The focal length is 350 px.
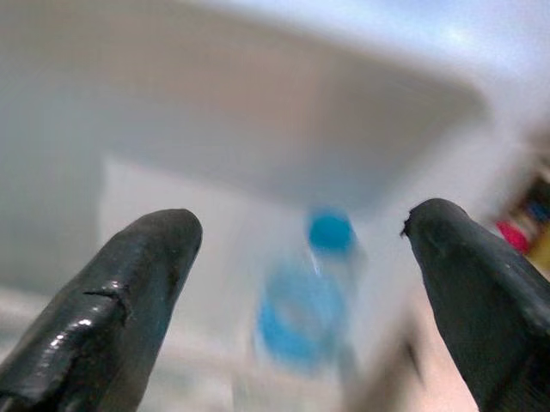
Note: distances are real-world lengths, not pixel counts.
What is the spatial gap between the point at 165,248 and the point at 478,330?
68 millimetres

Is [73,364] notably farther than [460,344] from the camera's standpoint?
No

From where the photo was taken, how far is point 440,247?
0.083 meters

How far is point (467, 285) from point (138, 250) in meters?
0.068

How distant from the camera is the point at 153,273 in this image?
0.070 metres

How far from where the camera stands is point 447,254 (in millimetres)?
80

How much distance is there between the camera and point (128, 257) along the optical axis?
0.067 metres

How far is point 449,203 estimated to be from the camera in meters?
0.092

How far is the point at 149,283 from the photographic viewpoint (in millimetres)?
68

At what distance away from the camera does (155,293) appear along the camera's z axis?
0.235ft

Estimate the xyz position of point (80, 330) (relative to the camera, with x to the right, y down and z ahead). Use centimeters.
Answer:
(-3.1, 2.1, 5.5)

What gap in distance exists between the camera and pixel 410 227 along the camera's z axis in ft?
0.339

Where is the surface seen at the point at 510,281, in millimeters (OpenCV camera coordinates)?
(43, 15, 63)

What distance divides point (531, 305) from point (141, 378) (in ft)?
0.244

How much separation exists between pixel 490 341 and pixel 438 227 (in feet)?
0.095

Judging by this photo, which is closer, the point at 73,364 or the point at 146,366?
the point at 73,364

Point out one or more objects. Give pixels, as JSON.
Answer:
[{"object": "blurred bottle", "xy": [302, 302]}]
